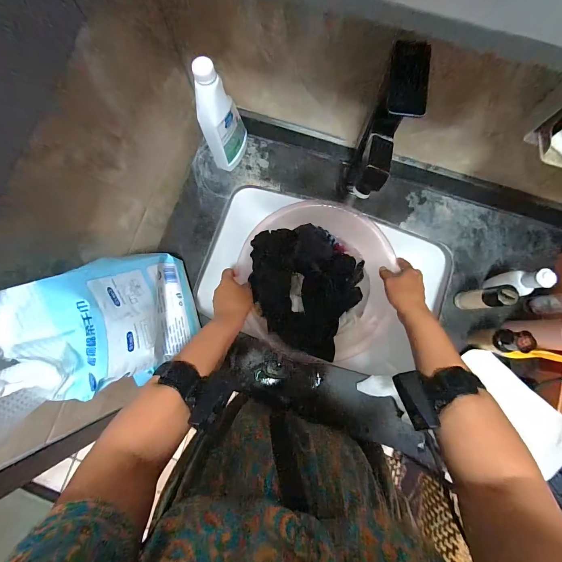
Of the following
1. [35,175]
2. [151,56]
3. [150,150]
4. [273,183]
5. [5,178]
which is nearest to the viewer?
[5,178]

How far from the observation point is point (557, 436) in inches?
18.15

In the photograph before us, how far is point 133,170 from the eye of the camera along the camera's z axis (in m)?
0.48

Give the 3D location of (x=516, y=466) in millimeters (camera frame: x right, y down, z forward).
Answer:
(239, 189, 291)

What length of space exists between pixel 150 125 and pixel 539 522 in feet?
2.31

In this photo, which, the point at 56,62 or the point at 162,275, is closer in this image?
the point at 56,62

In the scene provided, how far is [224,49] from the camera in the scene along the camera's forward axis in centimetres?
46.5

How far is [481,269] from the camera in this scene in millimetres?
572

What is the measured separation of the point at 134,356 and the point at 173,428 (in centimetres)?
11.1

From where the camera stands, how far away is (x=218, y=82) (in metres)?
0.43

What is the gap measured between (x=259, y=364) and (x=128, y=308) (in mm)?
260

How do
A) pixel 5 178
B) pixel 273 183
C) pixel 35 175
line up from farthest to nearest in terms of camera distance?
pixel 273 183, pixel 35 175, pixel 5 178

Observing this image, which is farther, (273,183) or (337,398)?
(273,183)

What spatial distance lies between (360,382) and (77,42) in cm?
64.6

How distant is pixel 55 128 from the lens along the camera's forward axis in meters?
0.34

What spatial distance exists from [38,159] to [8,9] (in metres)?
0.13

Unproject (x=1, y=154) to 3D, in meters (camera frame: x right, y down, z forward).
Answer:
(-0.266, -0.120, 0.275)

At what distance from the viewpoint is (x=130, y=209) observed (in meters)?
0.51

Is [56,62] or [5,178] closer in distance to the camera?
[5,178]

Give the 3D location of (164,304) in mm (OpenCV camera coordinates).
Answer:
(-201, 41, 499)

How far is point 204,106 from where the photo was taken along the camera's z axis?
444 mm

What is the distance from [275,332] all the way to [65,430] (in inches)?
16.44

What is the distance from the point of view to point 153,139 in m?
0.51
